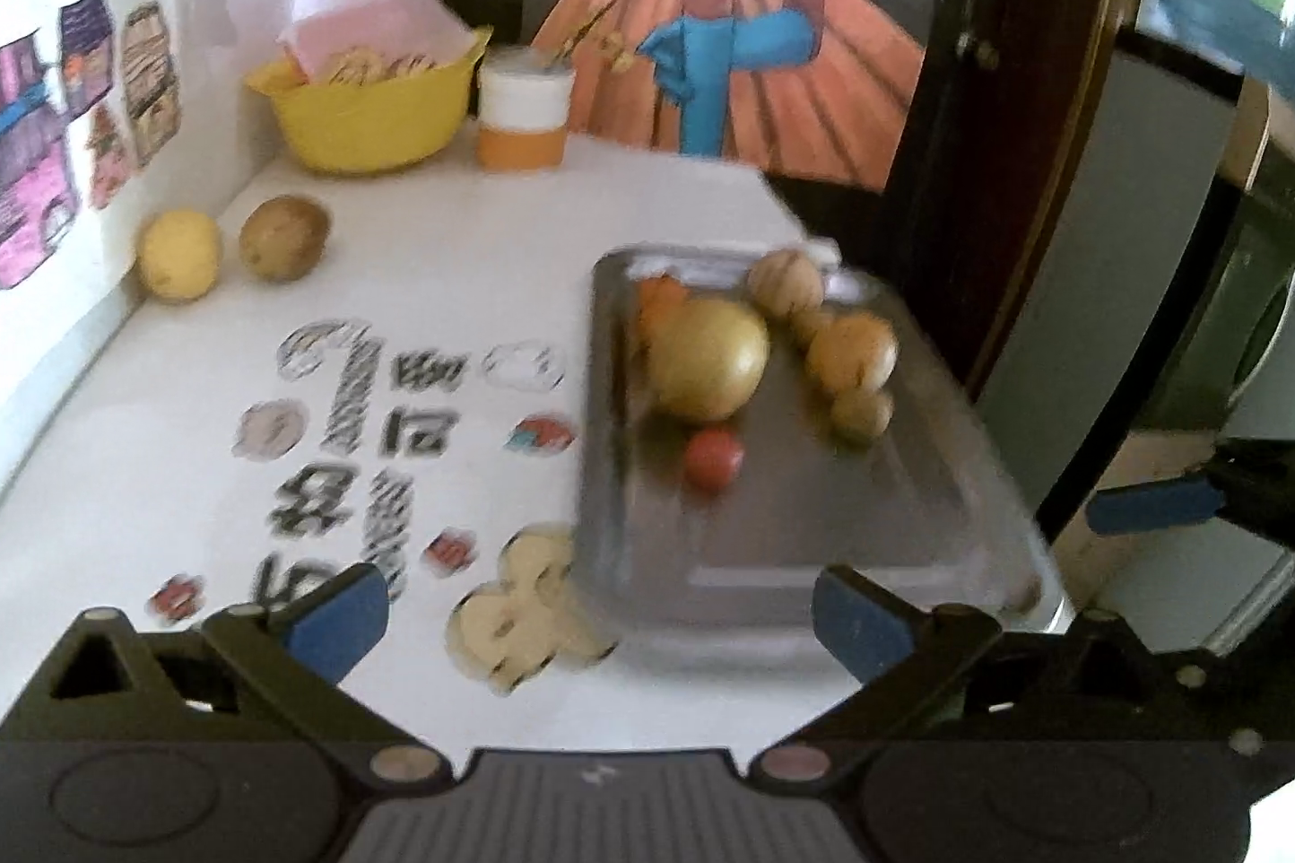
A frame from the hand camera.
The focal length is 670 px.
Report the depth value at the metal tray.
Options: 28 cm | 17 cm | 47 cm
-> 28 cm
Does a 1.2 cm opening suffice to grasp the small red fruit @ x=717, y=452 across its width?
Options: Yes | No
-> No
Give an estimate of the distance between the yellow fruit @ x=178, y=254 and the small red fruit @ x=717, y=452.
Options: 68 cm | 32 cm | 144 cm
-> 32 cm
